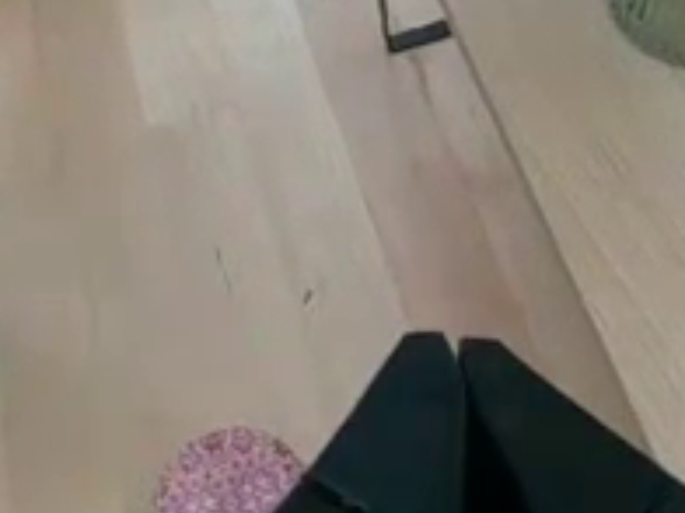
From the lens, the surface at <145, 109> is about 597 millimeters away.
From the lens, the surface at <567, 483> is about 76 millimeters away.
The estimated depth of the surface at <253, 451> from the camera is 451 millimeters.
The picture puts the surface at <172, 232> at a depth of 555 millimeters.
Comparing how far the surface at <106, 479> and the surface at <228, 109> are from the camera, the farther is the surface at <228, 109>.
In camera coordinates, the surface at <592, 36> has a depth of 398 millimeters.
The actual distance between the surface at <172, 232> and the surface at <228, 109> is close to 77 millimeters.
